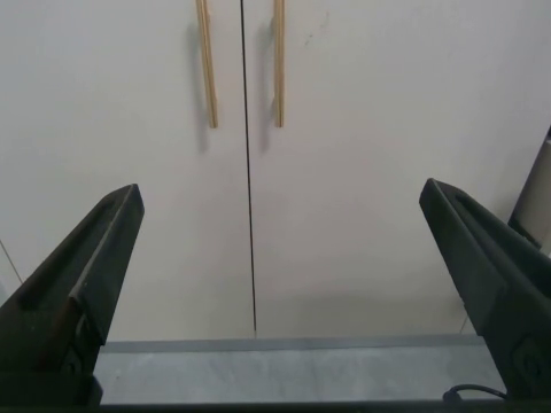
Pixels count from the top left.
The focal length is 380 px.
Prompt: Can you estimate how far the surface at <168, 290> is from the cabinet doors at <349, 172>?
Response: It comes to 13.9 in.

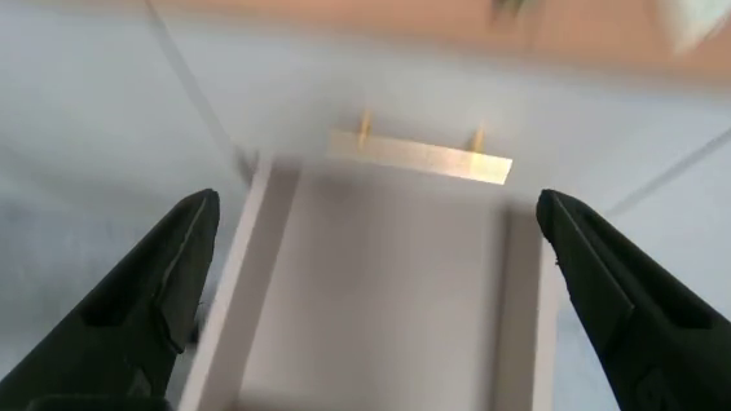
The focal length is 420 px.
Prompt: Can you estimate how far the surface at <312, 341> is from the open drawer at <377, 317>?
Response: It comes to 3.6 in.

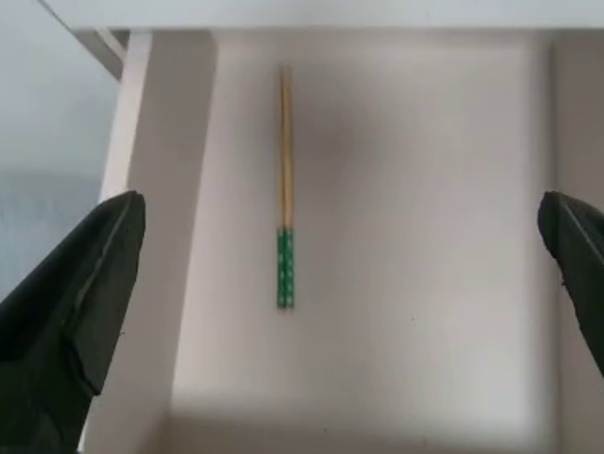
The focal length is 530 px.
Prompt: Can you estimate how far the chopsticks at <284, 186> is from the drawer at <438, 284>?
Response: It comes to 6.2 in.

